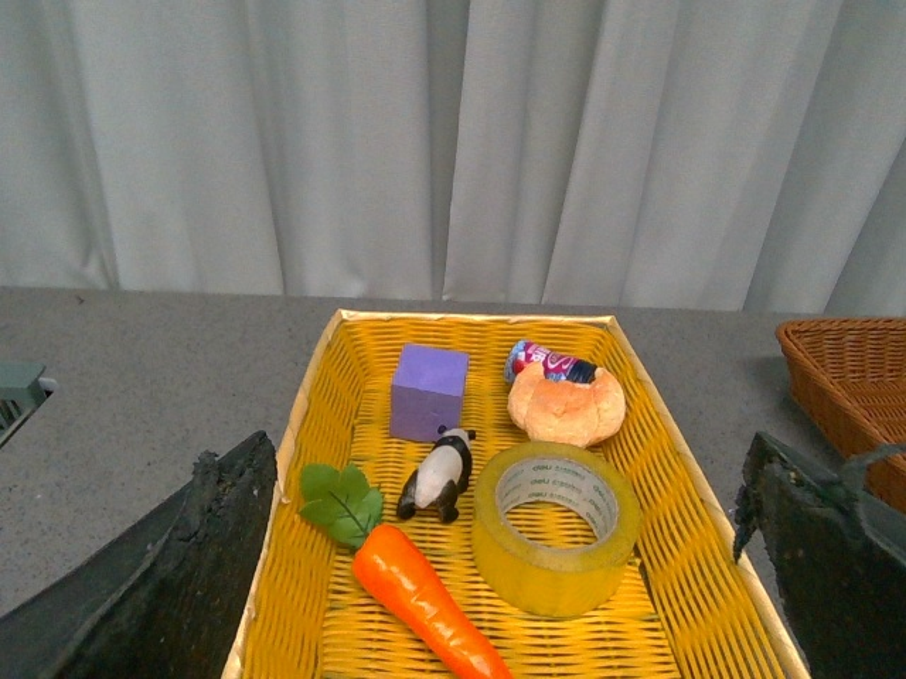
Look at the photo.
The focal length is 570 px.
**Quick check: fingertips to the tape near column 555, row 526, along the approach axis, how far? Measure in cm. Roughly is fine. Reply in plain English.**
About 22 cm along the axis.

**Looking at the image, how far left or right of the fingertips is the tape near column 555, row 526? Measure in cm. Roughly is fine. Reply in plain English.**
About 7 cm right, I think.

